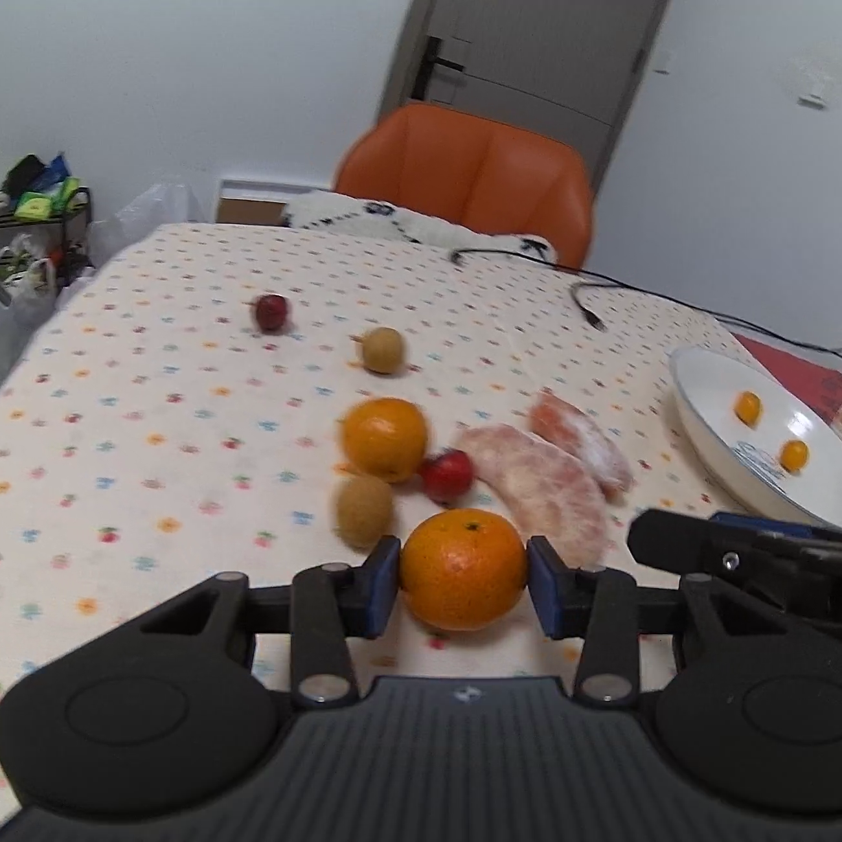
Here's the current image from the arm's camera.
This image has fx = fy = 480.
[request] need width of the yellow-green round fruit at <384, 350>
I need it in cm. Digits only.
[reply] 2.7
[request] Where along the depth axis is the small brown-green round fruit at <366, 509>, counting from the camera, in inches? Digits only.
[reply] 6.7
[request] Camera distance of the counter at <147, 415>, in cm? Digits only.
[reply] 19.3
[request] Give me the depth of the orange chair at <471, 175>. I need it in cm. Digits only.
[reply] 81.5
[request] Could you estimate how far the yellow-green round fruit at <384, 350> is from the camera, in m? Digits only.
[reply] 0.262
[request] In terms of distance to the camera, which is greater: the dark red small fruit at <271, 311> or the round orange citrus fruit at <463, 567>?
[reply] dark red small fruit
